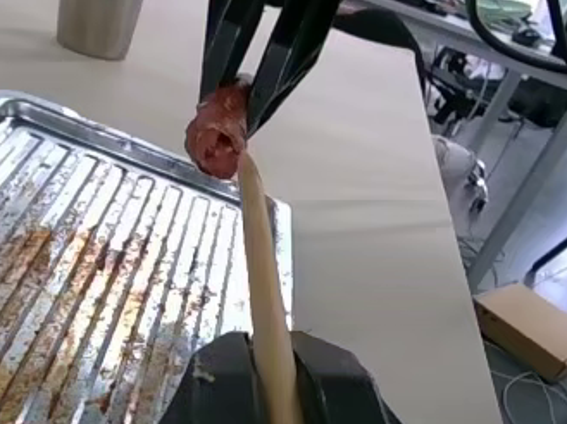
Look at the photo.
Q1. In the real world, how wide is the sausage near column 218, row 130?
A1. Close to 1.6 centimeters.

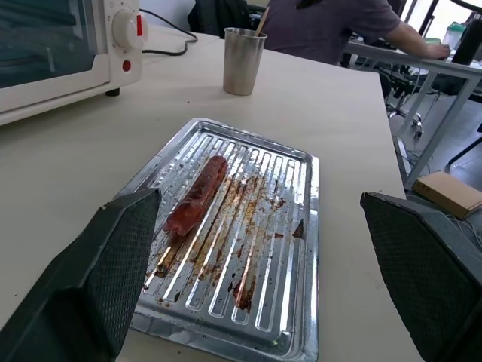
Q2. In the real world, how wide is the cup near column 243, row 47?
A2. Close to 5.4 centimeters.

